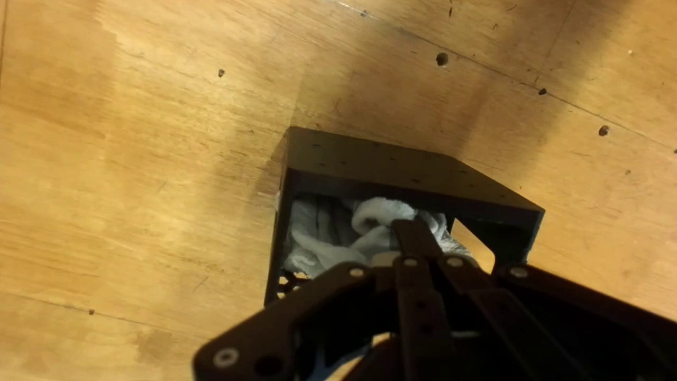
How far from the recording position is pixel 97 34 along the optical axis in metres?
0.270

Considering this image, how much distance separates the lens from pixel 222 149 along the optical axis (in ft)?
0.995

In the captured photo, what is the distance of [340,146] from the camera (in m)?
0.260

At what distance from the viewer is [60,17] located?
0.264 metres

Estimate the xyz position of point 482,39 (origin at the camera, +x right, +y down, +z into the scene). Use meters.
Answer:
(0.110, -0.118, 0.299)

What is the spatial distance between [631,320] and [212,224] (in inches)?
11.27

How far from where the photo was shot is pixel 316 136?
27.7 centimetres

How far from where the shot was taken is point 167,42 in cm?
27.6

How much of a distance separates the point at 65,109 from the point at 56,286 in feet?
0.486

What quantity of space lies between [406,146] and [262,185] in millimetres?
123

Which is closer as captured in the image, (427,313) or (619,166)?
(427,313)

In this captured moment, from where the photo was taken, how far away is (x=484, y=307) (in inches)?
3.80

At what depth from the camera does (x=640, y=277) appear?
15.22 inches

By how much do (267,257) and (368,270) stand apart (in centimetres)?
22.7

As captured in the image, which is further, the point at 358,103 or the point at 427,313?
the point at 358,103

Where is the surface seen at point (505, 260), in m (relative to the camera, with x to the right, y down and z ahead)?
(0.095, 0.038, 0.222)

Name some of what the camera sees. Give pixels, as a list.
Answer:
- cloth [332,249]

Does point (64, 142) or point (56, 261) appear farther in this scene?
point (56, 261)
